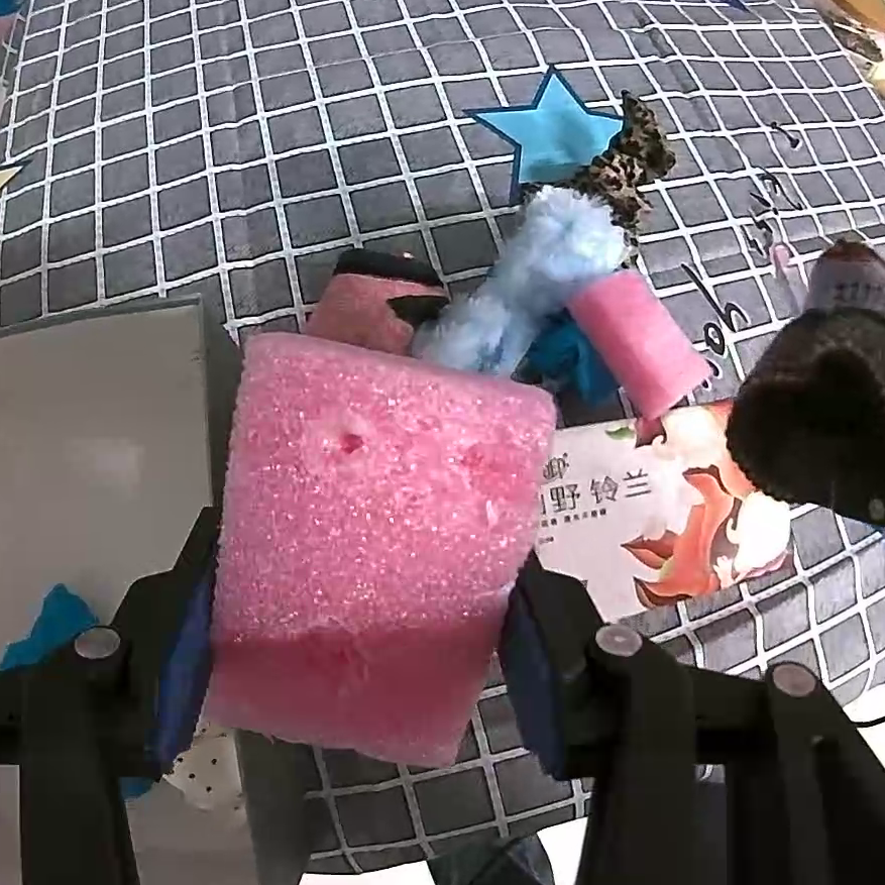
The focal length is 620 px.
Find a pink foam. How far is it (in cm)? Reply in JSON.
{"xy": [371, 548], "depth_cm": 9.0}
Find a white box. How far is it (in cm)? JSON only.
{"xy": [38, 447], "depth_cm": 34.7}
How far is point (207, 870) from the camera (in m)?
0.235
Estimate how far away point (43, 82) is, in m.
0.455
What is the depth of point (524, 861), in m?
0.482
